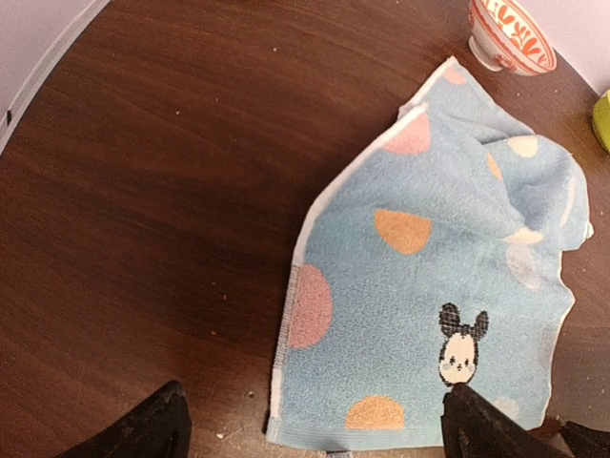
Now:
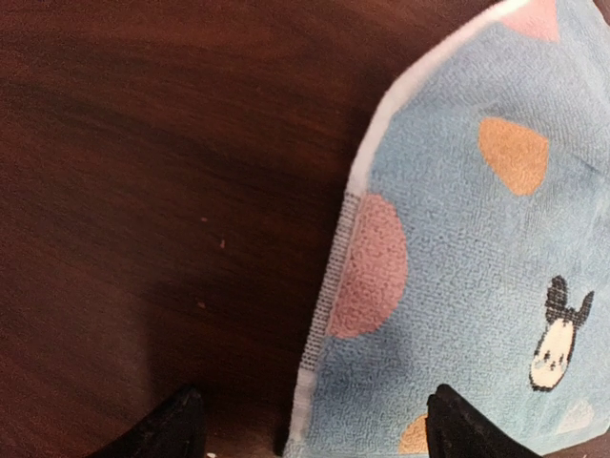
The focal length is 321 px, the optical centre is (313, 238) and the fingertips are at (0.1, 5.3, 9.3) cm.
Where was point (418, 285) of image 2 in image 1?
[340, 315]
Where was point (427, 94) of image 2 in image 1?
[335, 204]
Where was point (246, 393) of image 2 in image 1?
[242, 387]
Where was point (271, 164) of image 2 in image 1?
[249, 251]
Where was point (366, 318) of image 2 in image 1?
[310, 335]
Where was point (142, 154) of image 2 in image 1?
[175, 246]
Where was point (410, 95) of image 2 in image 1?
[324, 206]
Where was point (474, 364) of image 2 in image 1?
[388, 364]
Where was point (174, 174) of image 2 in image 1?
[195, 258]
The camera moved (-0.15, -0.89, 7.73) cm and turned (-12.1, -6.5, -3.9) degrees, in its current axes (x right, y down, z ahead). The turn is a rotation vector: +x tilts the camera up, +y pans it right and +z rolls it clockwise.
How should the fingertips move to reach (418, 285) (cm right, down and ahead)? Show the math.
In image 1: (340, 315)
Lens distortion: too large to triangulate
Depth ~ 10.5 cm
Right of the camera ~ 3.6 cm
Down from the camera ~ 1.6 cm
From the fingertips = (right, down, depth) - fingertips = (3.6, 1.6, 10.5) - (0.1, 5.3, 9.3) = (3.5, -3.7, 1.2) cm
Between the fingers? no
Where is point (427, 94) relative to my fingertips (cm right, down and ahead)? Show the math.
In image 1: (335, 204)
Lens distortion: too large to triangulate
Depth ~ 9.9 cm
Right of the camera ~ 4.0 cm
Down from the camera ~ -5.0 cm
From the fingertips = (right, down, depth) - fingertips = (4.0, -5.0, 9.9) - (0.1, 5.3, 9.3) = (3.9, -10.3, 0.6) cm
Between the fingers? no
